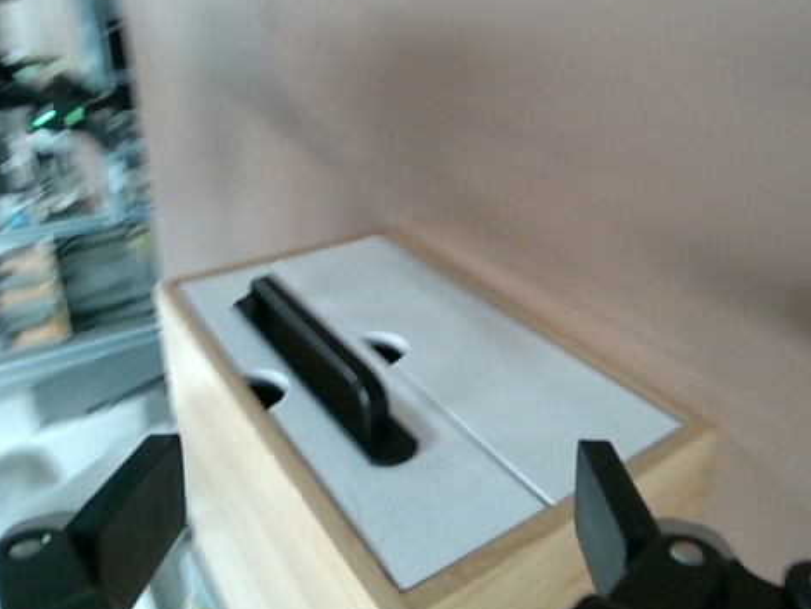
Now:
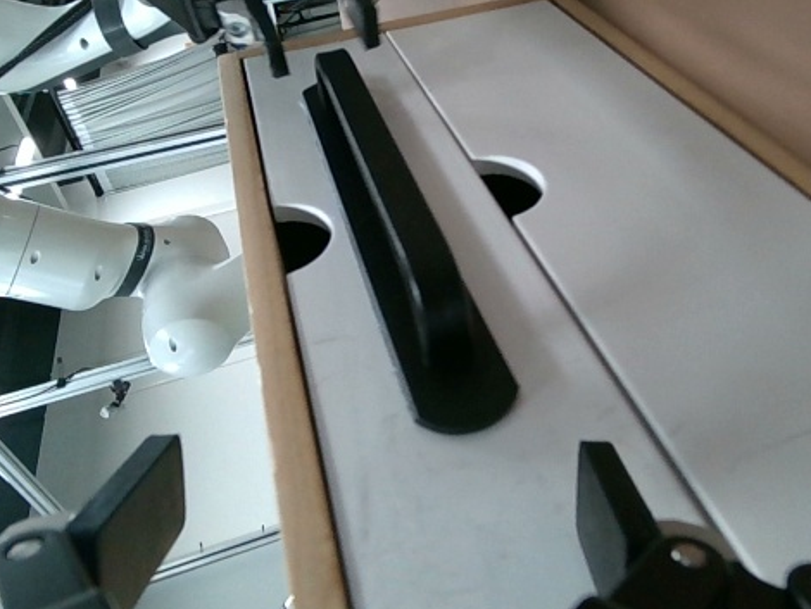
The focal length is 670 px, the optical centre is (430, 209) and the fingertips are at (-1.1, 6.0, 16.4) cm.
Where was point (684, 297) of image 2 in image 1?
[491, 391]
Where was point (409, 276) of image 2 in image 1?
[359, 388]
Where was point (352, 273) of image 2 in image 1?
[309, 401]
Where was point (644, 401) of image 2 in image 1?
[480, 437]
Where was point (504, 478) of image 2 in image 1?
[421, 479]
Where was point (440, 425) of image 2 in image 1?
[383, 463]
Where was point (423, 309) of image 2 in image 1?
[369, 404]
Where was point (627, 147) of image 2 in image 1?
[448, 320]
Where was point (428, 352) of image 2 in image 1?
[371, 430]
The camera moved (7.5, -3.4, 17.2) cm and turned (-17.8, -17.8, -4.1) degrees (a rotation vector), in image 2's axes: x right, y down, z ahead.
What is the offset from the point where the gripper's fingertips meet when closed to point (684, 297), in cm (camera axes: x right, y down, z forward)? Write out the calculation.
Match in image 1: (491, 391)
Lens distortion: small
Without the rotation = (491, 391) rotated by (17.8, 17.8, 4.1) degrees = (703, 194)
Parallax in y = 194 - 297 = -103 px
Pixels from centre = 194 - 209 = -15 px
Depth = (focal length * move down - pixels from centre * move ahead) / parallax = (670 * (-3.4) - (-15) * 17.2) / (-103) = (-2278 - (-258)) / (-103) = -2020 / (-103) = 19.6 cm
Right of the camera = (x - centre x) * depth / focal length = (684 - 430) * 19.6 / 670 = 7.4 cm
Down from the camera = (y - centre y) * depth / focal length = (297 - 209) * 19.6 / 670 = 2.6 cm
From the fingertips = (right, down, depth) - fingertips = (7.4, 2.6, 19.6) - (-1.1, 6.0, 16.4) = (8.5, -3.4, 3.2) cm
If I closed now, would that point be between the fingertips? no
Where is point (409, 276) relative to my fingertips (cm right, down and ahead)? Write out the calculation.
Match in image 1: (359, 388)
Lens distortion: small
Without the rotation = (359, 388) rotated by (17.8, 17.8, 4.1) degrees = (565, 177)
Parallax in x = 565 - 409 = 156 px
Pixels from centre = 565 - 430 = 135 px
Depth = (focal length * move right - pixels from centre * move ahead) / parallax = (670 * 7.5 - 135 * 17.2) / 156 = (5025 - 2322) / 156 = 2703 / 156 = 17.3 cm
Right of the camera = (x - centre x) * depth / focal length = (409 - 430) * 17.3 / 670 = -0.5 cm
Down from the camera = (y - centre y) * depth / focal length = (276 - 209) * 17.3 / 670 = 1.7 cm
From the fingertips = (right, down, depth) - fingertips = (-0.5, 1.7, 17.3) - (-1.1, 6.0, 16.4) = (0.6, -4.3, 0.9) cm
If I closed now, would that point be between the fingertips? no
